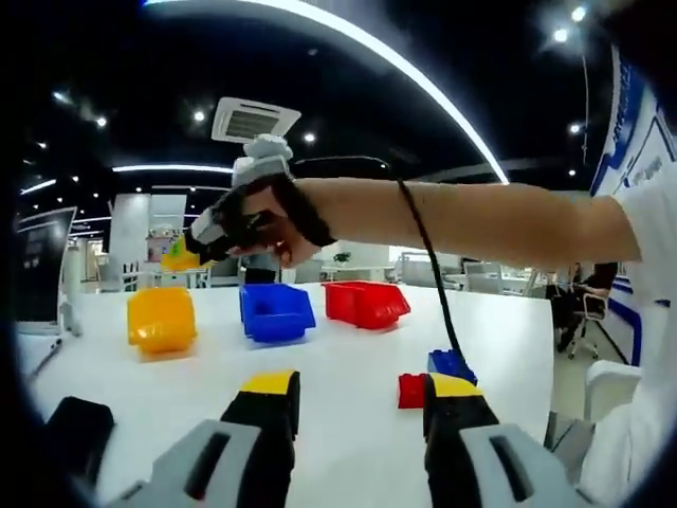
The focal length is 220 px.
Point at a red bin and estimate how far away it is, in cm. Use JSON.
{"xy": [372, 306], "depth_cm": 41.0}
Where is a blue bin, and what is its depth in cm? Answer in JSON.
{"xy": [282, 322], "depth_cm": 33.5}
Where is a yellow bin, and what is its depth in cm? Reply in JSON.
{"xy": [175, 322], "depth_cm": 23.7}
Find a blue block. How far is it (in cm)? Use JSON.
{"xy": [445, 362], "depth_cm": 18.7}
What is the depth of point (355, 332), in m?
0.40
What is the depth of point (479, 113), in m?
2.00
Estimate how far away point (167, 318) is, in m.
0.23
